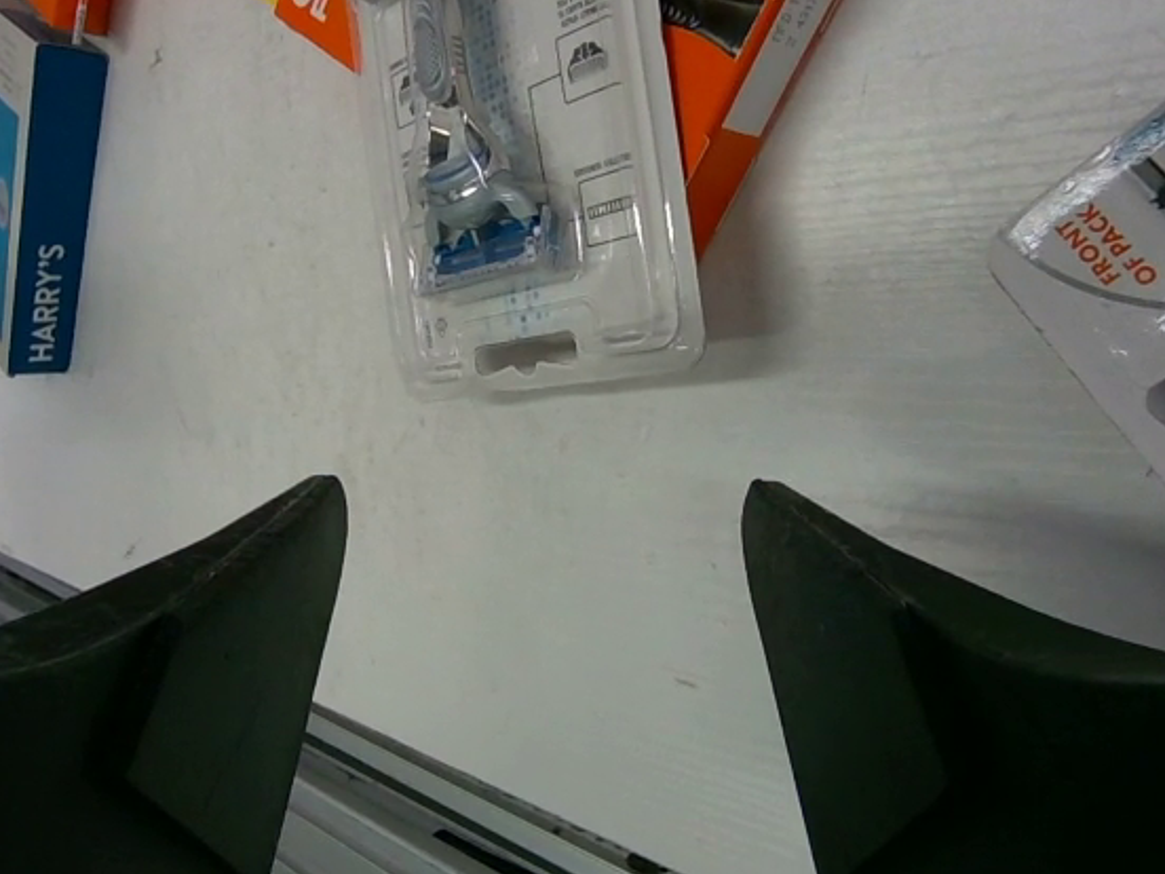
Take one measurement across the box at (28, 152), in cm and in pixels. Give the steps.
Actual size ≈ 19.7 cm
Endpoints: (14, 375), (37, 14)
Size in the image = √((37 - 14)² + (375 - 14)²) = 362 px
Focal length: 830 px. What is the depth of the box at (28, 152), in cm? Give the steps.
Depth = focal length · actual size / size in the image = 830 · 19.7 / 362 = 45.2 cm
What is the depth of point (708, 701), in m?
0.216
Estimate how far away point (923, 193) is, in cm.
17.1
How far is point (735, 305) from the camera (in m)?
0.202
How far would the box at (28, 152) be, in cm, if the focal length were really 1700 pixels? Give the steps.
Depth = focal length · actual size / size in the image = 1700 · 19.7 / 362 = 92.5 cm
